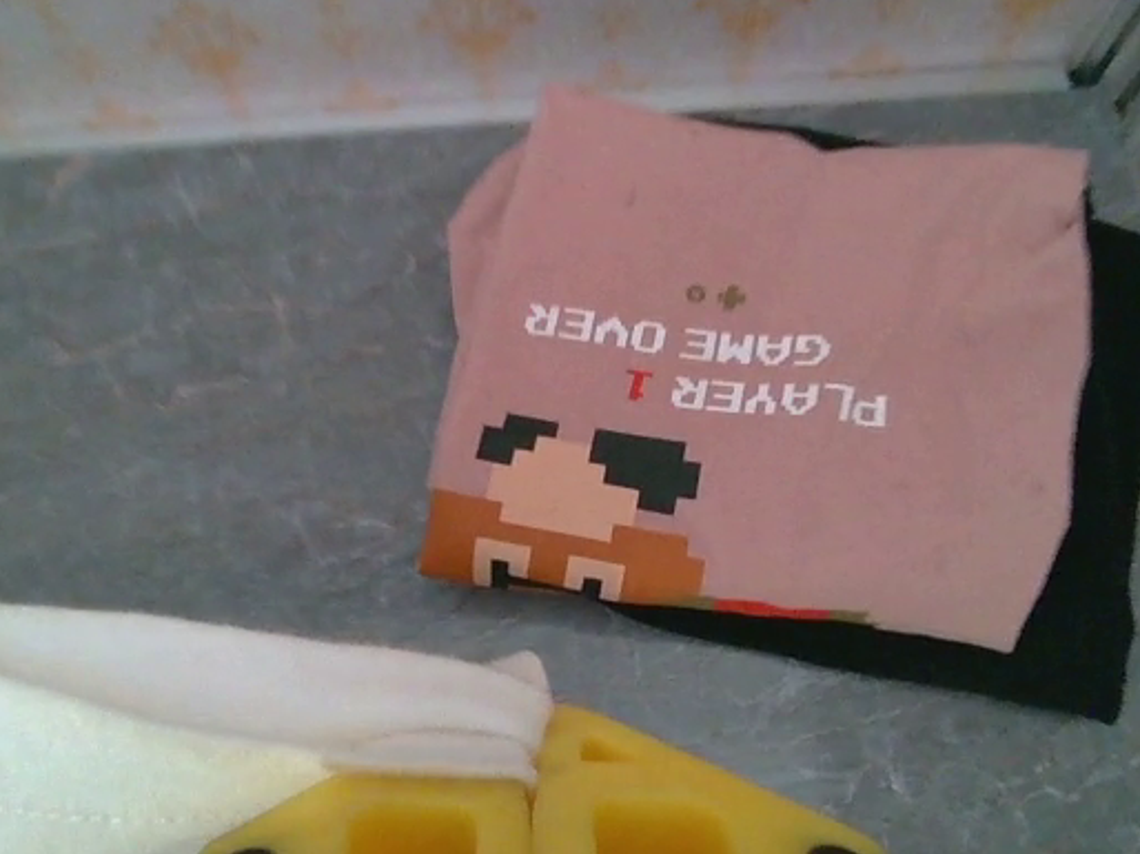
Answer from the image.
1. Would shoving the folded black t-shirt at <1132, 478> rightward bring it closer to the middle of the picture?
no
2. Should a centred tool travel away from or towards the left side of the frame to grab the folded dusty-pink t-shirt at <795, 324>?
away from
